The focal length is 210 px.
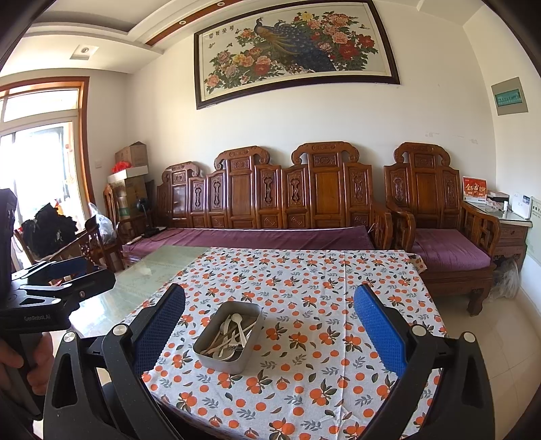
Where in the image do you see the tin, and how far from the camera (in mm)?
(221, 360), 368 mm

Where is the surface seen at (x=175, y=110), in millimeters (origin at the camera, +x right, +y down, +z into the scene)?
(-990, -1240, 1777)

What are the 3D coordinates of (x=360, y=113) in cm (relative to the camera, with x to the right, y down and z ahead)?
(70.1, -88.0, 131.7)

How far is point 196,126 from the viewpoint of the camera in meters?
1.771

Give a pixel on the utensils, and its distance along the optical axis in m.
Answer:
(230, 333), 0.490 m

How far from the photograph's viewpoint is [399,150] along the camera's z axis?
1274 mm

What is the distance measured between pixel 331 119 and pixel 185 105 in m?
1.437

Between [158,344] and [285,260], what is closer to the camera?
[158,344]

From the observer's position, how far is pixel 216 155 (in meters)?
1.805

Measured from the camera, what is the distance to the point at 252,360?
42.3cm

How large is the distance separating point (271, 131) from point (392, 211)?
3.671 feet

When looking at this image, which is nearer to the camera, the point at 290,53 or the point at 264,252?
the point at 264,252

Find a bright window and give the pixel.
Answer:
[41,162]

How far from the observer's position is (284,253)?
96.3cm

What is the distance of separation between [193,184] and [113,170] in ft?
3.417

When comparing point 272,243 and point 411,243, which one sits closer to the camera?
point 411,243

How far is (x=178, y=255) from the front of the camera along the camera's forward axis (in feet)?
3.449

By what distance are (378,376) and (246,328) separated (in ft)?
1.184

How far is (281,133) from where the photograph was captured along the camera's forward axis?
61.66 inches

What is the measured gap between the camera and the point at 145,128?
6.419 feet
